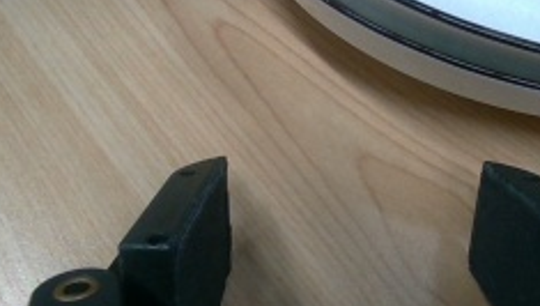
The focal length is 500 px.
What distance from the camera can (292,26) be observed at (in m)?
0.145

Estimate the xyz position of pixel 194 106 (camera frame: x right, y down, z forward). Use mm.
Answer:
(-19, -12, 130)

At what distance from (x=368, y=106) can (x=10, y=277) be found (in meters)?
0.091

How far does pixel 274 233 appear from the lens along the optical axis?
0.362 feet

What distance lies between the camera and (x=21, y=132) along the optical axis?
0.420ft

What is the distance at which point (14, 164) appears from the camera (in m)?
0.123

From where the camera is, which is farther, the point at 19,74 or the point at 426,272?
the point at 19,74

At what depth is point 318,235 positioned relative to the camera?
0.110 metres

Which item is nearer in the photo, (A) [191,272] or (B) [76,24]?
(A) [191,272]

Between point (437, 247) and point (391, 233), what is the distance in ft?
0.034

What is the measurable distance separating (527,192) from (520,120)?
0.055 m

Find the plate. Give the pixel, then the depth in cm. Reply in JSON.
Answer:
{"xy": [529, 5], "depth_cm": 13.2}

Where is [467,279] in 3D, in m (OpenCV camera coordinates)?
(0.042, 0.027, 0.103)

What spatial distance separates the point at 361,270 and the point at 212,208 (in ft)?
0.133

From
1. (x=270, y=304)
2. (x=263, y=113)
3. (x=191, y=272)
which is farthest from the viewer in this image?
(x=263, y=113)

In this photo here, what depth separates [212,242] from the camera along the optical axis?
8.1cm

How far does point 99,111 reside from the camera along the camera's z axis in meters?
0.131

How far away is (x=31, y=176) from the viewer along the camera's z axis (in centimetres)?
12.1
